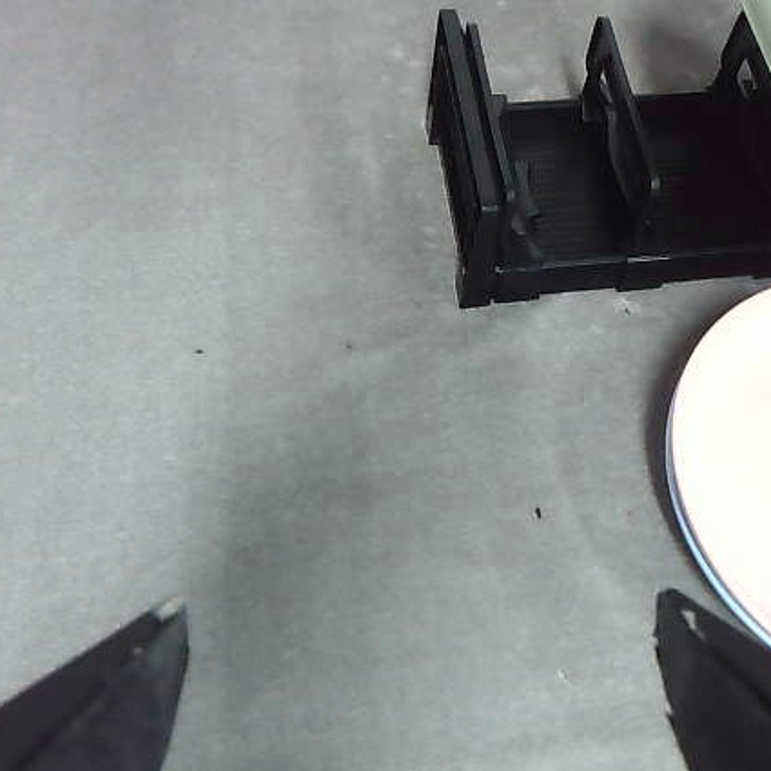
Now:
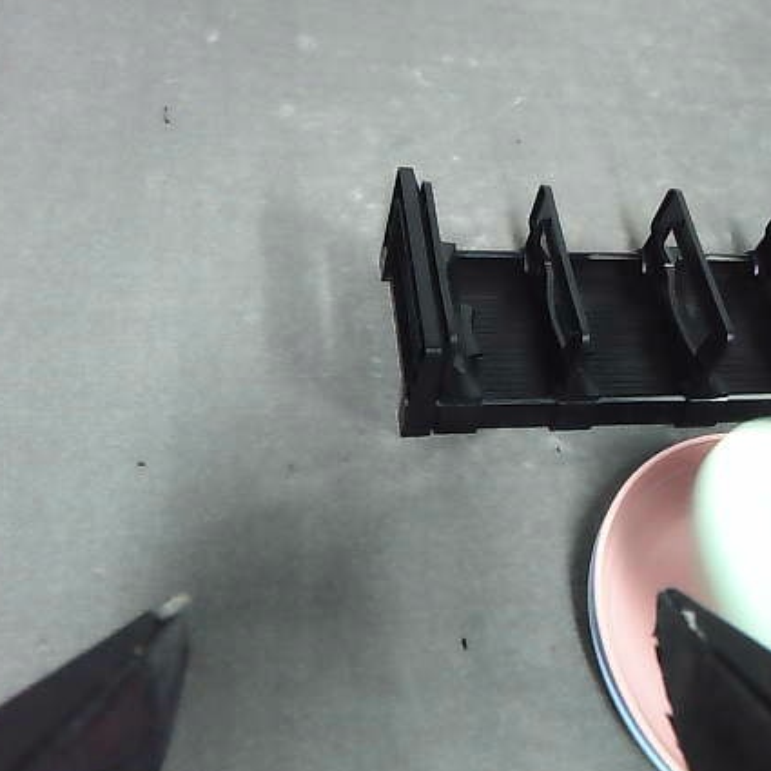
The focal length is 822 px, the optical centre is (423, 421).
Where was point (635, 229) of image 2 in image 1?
[705, 64]
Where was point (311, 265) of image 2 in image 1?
[354, 133]
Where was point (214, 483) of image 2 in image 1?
[274, 366]
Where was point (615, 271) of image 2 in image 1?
[685, 111]
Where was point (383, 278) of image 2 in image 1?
[431, 141]
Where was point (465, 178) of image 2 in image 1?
[512, 25]
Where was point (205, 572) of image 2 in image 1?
[273, 454]
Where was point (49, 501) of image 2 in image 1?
[113, 393]
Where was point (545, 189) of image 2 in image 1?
[602, 21]
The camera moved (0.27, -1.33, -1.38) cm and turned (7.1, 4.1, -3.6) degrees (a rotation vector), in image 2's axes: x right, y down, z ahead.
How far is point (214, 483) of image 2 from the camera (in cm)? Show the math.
Same point in image 1: (274, 366)
Lens distortion: small
Without the rotation = (274, 366) rotated by (-7.1, -4.1, 3.6) degrees = (213, 457)
Shift in y = 457 - 483 = -26 px
Pixels from centre = 457 - 421 = 36 px
Depth = (focal length × move down - pixels from centre × move ahead) / shift = (822 × (-1.33) - 36 × (-1.38)) / (-26) = (-1093.26 - (-49.68)) / (-26) = -1043.58 / (-26) = 40.1 cm
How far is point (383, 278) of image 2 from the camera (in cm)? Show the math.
Same point in image 1: (431, 141)
Lens distortion: small
Without the rotation = (431, 141) rotated by (-7.1, -4.1, 3.6) degrees = (387, 250)
Shift in y = 250 - 278 = -28 px
Pixels from centre = 250 - 421 = -171 px
Depth = (focal length × move down - pixels from centre × move ahead) / shift = (822 × (-1.33) - (-171) × (-1.38)) / (-28) = (-1093.26 - 235.98) / (-28) = -1329.24 / (-28) = 47.5 cm
